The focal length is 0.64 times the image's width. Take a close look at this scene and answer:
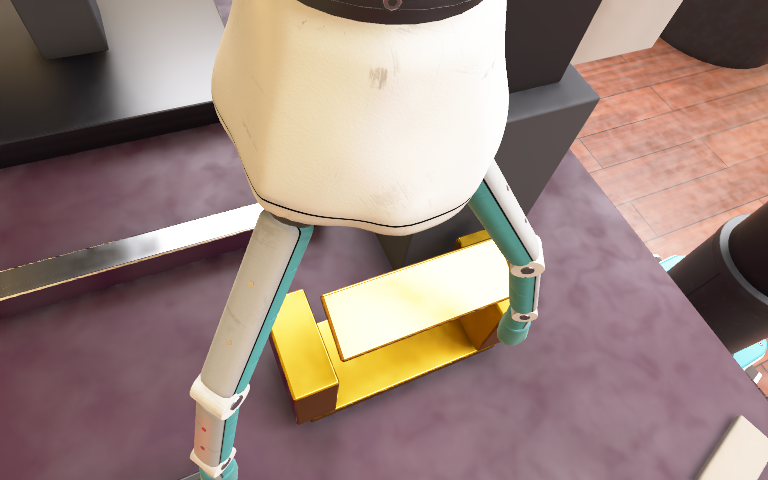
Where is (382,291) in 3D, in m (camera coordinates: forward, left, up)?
(0.289, 0.001, -0.030)

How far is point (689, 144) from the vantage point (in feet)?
5.692

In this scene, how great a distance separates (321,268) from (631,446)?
0.286 metres

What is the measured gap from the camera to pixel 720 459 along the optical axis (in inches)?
14.93

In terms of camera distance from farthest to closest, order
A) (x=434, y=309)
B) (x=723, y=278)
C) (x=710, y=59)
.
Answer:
(x=710, y=59) → (x=723, y=278) → (x=434, y=309)

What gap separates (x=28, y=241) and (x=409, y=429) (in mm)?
351

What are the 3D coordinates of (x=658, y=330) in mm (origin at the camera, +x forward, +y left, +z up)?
(441, -244, -81)

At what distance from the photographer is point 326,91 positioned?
10.1 centimetres

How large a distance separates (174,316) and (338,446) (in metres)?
0.166

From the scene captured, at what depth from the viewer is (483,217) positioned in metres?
0.178

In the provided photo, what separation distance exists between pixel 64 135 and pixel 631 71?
6.579 feet

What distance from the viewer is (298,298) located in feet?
1.088

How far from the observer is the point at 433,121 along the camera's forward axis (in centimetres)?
10.9

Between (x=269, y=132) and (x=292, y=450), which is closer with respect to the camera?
(x=269, y=132)

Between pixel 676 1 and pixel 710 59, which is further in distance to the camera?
pixel 710 59

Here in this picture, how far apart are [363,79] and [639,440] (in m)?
0.401

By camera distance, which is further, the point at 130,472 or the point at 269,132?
the point at 130,472

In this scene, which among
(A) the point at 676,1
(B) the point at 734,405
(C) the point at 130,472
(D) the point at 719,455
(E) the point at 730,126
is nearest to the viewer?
(C) the point at 130,472

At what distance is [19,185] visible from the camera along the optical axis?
44.5cm

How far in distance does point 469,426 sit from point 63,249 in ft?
1.191

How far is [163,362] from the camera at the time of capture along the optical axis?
0.378 m

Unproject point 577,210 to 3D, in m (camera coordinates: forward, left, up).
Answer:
(0.504, -0.196, 0.030)

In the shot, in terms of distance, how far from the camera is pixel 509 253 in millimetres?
198
